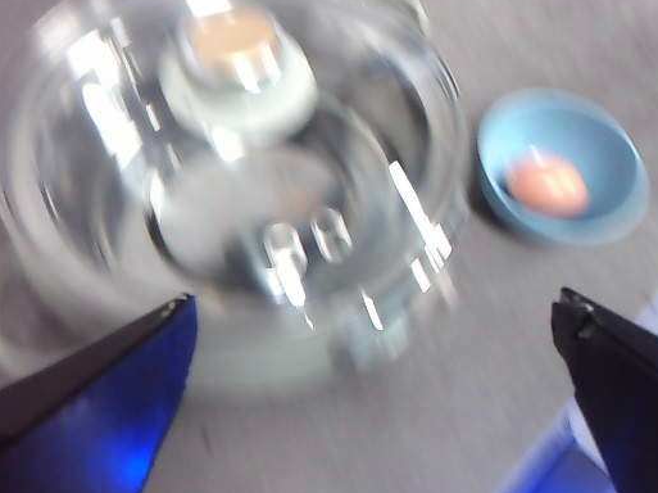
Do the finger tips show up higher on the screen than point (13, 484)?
Yes.
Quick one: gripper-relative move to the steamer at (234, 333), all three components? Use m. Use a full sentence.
The fingertips need to go 0.064 metres left, 0.079 metres down and 0.107 metres forward.
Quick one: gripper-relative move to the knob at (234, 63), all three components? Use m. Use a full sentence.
The fingertips need to go 0.063 metres left, 0.035 metres up and 0.145 metres forward.
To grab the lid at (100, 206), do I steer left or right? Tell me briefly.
Left for the lid at (100, 206).
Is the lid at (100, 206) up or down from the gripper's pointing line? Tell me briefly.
The gripper should go down.
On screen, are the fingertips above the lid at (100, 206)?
No.
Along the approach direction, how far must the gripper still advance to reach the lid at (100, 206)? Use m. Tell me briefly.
Something like 0.200 metres.
